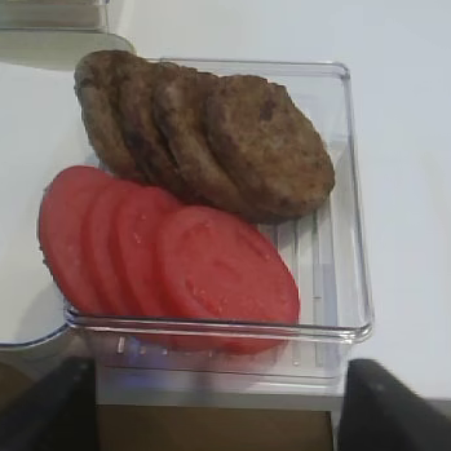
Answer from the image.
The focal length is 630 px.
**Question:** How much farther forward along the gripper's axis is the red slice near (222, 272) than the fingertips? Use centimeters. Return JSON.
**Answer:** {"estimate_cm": 17.8}

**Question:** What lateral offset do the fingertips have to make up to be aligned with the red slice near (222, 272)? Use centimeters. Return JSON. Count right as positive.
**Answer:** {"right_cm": 0.2}

